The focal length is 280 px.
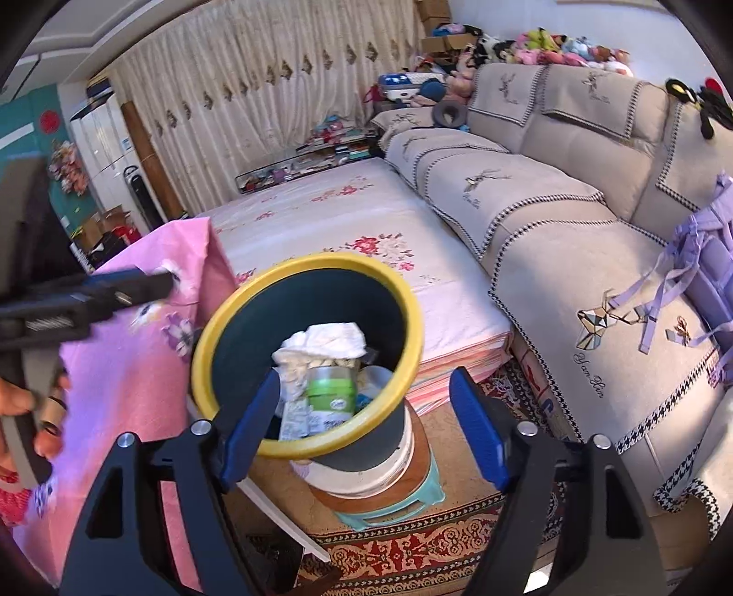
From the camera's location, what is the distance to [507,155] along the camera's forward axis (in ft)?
3.480

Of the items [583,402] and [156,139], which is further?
[156,139]

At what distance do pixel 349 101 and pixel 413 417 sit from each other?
2.695m

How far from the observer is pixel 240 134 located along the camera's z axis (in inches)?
88.00

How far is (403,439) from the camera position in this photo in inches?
15.68

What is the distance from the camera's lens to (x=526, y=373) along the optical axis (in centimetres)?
74.7

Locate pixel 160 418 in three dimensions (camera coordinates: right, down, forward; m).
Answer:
(-0.176, 0.102, 0.181)

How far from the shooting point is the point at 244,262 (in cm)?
133.3

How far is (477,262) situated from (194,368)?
3.199 ft

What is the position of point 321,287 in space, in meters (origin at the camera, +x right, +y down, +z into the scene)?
(-0.052, -0.017, 0.347)

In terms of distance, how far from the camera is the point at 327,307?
0.366 meters

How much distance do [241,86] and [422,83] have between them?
1661 mm

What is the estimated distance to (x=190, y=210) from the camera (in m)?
2.486

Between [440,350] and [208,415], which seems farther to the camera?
[440,350]

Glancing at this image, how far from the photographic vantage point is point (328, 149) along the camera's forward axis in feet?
7.327

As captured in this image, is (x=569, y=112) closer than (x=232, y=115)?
Yes

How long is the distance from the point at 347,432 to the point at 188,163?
3.046 m

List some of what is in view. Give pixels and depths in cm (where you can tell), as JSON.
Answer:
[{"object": "beige sofa", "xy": [572, 206], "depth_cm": 68.4}, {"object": "white flowered bed", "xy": [347, 229], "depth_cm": 135.1}, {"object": "tissue", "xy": [328, 344], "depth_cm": 30.5}, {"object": "patterned rug", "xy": [412, 554]}, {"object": "jar", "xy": [330, 394], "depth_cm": 24.9}]
